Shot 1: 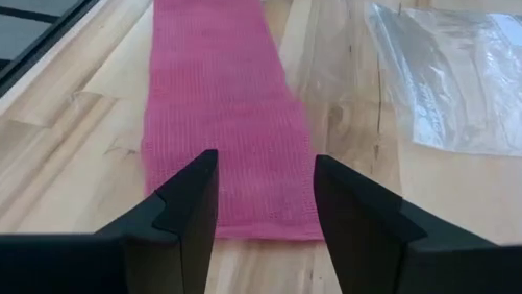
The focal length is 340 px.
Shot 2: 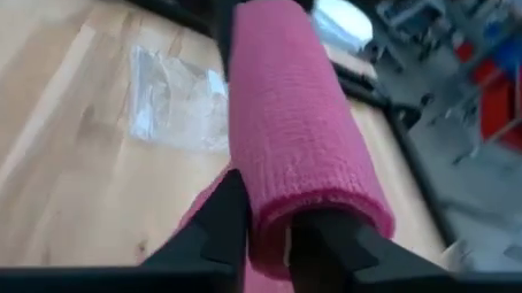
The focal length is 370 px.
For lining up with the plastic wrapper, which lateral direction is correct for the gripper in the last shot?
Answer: left
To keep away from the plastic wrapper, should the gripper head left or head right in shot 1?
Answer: left
